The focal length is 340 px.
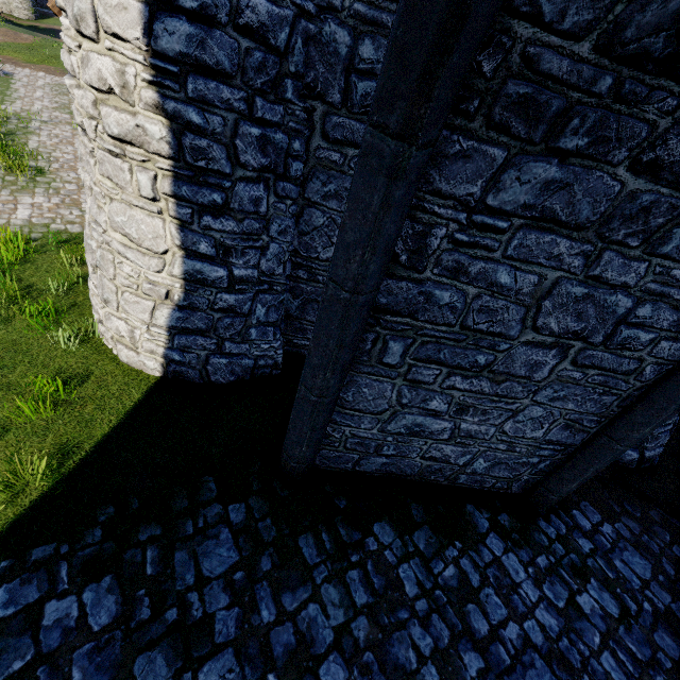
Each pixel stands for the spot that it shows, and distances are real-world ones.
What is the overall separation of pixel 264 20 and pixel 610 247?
4.07 meters

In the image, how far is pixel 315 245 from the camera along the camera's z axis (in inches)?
212

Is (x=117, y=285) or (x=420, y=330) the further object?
(x=117, y=285)

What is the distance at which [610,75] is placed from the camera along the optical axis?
2.01 m

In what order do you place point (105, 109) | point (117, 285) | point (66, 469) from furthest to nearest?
1. point (117, 285)
2. point (66, 469)
3. point (105, 109)

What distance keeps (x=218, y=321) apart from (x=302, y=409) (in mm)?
2275

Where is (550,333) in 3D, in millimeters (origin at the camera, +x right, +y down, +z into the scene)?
(2158, -71, 3479)

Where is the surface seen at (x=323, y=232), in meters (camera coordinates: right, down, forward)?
(-0.25, -1.66, 5.25)

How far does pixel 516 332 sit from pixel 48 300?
7.12 metres

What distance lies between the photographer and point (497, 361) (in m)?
3.72

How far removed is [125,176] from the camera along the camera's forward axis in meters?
4.15

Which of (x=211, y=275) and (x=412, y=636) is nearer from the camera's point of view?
(x=412, y=636)

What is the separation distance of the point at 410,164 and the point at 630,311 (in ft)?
9.02

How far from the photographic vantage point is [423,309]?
3.28 m

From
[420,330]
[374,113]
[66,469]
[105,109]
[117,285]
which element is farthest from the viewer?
[117,285]

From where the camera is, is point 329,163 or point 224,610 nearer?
point 224,610

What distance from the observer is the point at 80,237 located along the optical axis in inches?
316

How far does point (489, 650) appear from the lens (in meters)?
3.90

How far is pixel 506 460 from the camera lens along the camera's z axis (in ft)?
16.2

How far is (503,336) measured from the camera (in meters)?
3.50

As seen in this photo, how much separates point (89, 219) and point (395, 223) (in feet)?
15.5

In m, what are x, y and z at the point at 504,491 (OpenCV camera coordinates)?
(2.66, 2.45, 5.51)

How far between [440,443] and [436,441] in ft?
0.27
